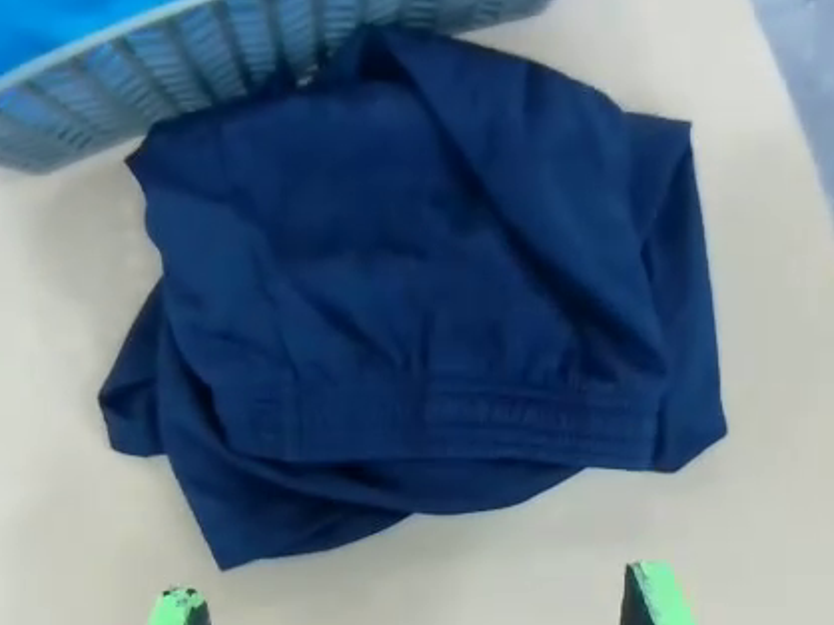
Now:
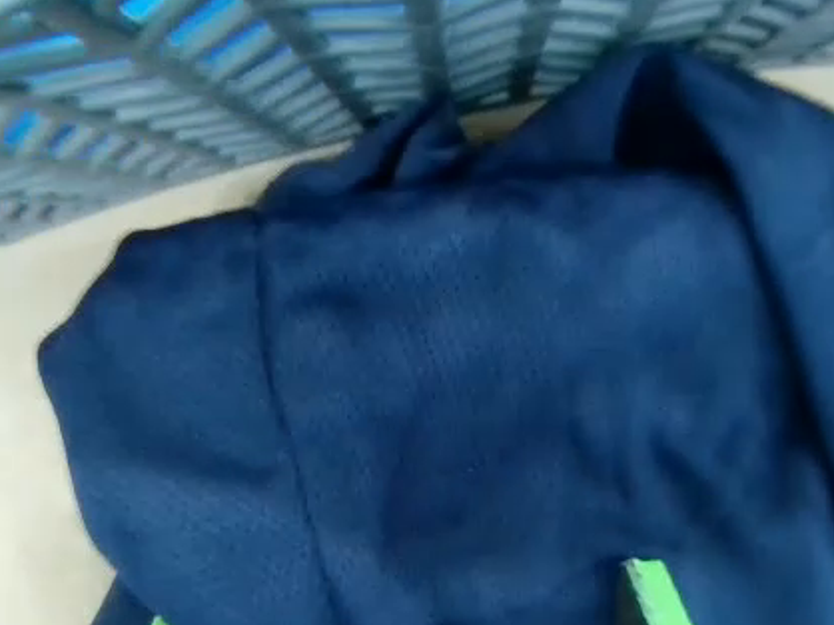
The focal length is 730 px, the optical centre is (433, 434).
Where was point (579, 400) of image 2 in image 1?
[353, 175]
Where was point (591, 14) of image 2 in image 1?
[340, 18]
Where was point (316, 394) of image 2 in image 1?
[241, 169]
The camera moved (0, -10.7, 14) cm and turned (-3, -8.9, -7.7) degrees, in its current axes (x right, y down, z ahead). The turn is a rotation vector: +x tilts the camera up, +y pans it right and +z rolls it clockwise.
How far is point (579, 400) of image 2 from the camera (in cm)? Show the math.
In image 1: (353, 175)
Lens distortion: too large to triangulate
Estimated depth ≈ 12.0 cm
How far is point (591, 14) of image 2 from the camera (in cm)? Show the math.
In image 1: (340, 18)
Lens distortion: too large to triangulate
Estimated depth ≈ 9.5 cm
